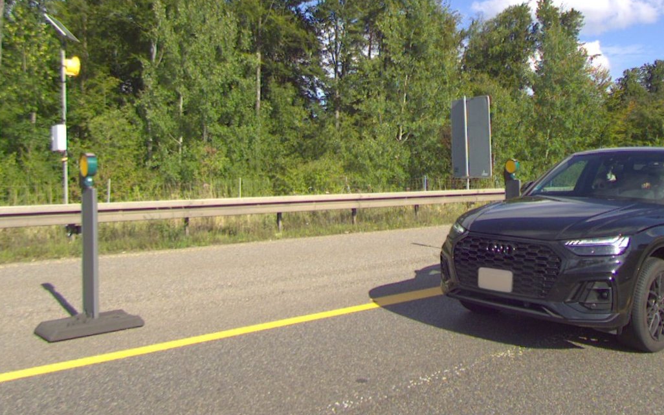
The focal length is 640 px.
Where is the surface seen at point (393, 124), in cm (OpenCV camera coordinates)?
(269, -347, 2774)

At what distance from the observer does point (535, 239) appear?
513 centimetres

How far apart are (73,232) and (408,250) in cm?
541

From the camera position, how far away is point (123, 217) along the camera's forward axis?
1066 cm

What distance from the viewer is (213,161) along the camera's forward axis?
74.8 ft

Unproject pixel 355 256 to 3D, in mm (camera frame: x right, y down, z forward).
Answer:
(373, 700, 9803)

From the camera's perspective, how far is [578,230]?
4.98 metres

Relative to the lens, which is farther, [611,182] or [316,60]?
[316,60]

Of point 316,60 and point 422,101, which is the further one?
point 316,60

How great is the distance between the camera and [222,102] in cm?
2580

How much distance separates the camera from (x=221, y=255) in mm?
9811

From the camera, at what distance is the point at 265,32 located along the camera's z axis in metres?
64.3

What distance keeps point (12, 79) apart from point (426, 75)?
19947mm

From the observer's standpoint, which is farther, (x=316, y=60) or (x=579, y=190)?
(x=316, y=60)

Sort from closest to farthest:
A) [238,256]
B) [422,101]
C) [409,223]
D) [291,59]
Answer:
1. [238,256]
2. [409,223]
3. [422,101]
4. [291,59]

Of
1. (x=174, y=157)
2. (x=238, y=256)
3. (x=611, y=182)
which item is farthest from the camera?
(x=174, y=157)

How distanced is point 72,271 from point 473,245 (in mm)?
5356

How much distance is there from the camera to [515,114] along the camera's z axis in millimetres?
36738

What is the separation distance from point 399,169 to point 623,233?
77.9ft

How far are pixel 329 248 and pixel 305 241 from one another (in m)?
1.04

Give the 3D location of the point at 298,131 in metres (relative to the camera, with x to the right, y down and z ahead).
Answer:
(-2.06, -4.52, 39.27)

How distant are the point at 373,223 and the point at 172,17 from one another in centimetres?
1304

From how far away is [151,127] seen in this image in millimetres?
25657
